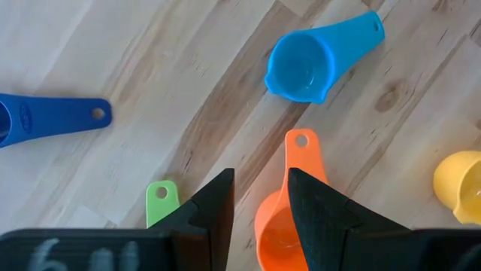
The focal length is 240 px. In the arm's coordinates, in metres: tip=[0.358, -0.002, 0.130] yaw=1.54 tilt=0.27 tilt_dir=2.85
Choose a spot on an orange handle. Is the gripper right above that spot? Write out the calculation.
Orange handle: at (302, 153)
Going straight down, the gripper lands at: (243, 144)
Gap right in the picture ≈ 0.048 m
Gap up in the picture ≈ -0.005 m
Picture right, in the arm's axes = (cos(yaw), sin(yaw)) = (cos(1.54), sin(1.54)) = (0.031, 1.000)
Picture up, in the arm's axes = (-sin(yaw), cos(yaw)) = (-1.000, 0.031)
Move = gap right × picture right + gap up × picture up = 0.048 × (0.031, 1.000) + (-0.005) × (-1.000, 0.031) = (0.006, 0.048) m
Target = tip + move = (0.358, -0.002) + (0.006, 0.048) = (0.364, 0.046) m
Distance to move = √(0.006² + 0.048²) = 0.048 m
Lined up (within 0.02 m)? 0.048 ≥ 0.02, so no
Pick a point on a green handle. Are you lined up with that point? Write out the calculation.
Green handle: at (162, 199)
Going straight down, the gripper lands at: (243, 144)
Gap right in the picture ≈ -0.077 m
Gap up in the picture ≈ -0.050 m
Picture right, in the arm's axes = (cos(yaw), sin(yaw)) = (cos(1.54), sin(1.54)) = (0.031, 1.000)
Picture up, in the arm's axes = (-sin(yaw), cos(yaw)) = (-1.000, 0.031)
Move = gap right × picture right + gap up × picture up = -0.077 × (0.031, 1.000) + (-0.050) × (-1.000, 0.031) = (0.048, -0.079) m
Target = tip + move = (0.358, -0.002) + (0.048, -0.079) = (0.406, -0.081) m
Distance to move = √(0.048² + (-0.079)²) = 0.092 m
Lined up (within 0.02 m)? 0.092 ≥ 0.02, so no
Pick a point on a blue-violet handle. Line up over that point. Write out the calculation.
Blue-violet handle: at (55, 117)
Going straight down, the gripper lands at: (243, 144)
Gap right in the picture ≈ -0.170 m
Gap up in the picture ≈ 0.028 m
Picture right, in the arm's axes = (cos(yaw), sin(yaw)) = (cos(1.54), sin(1.54)) = (0.031, 1.000)
Picture up, in the arm's axes = (-sin(yaw), cos(yaw)) = (-1.000, 0.031)
Move = gap right × picture right + gap up × picture up = -0.170 × (0.031, 1.000) + 0.028 × (-1.000, 0.031) = (-0.033, -0.169) m
Target = tip + move = (0.358, -0.002) + (-0.033, -0.169) = (0.325, -0.171) m
Distance to move = √((-0.033)² + (-0.169)²) = 0.172 m
Already lined up (within 0.02 m)? 0.172 ≥ 0.02, so no
